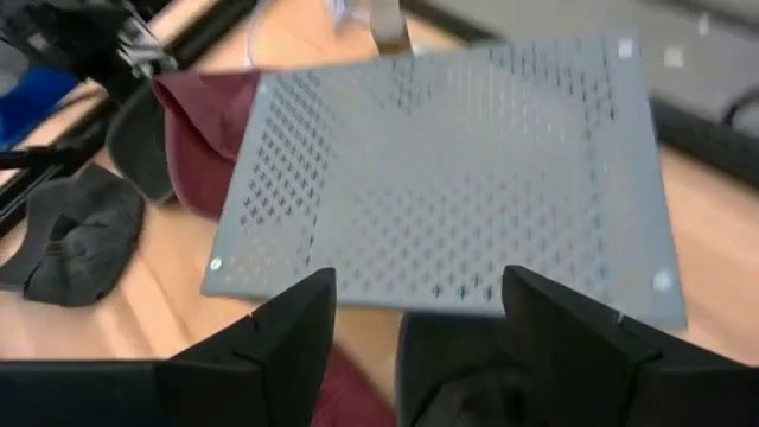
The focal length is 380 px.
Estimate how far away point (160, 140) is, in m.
0.533
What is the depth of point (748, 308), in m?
0.307
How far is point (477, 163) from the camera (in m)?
0.266
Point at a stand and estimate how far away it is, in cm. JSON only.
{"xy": [451, 178], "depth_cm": 26.7}
